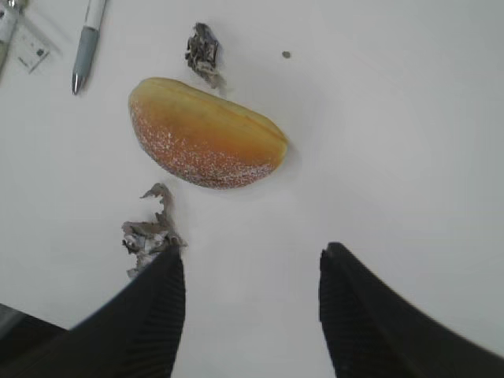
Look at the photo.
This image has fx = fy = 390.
[request] How far ahead of the fingertips is the bread at 209,141, measured along the gripper's pointing direction? Measure in inches.
[reply] 5.1 inches
[request] How far left or right of the fingertips is the bread at 209,141? Measure in inches.
[reply] left: 0.9 inches
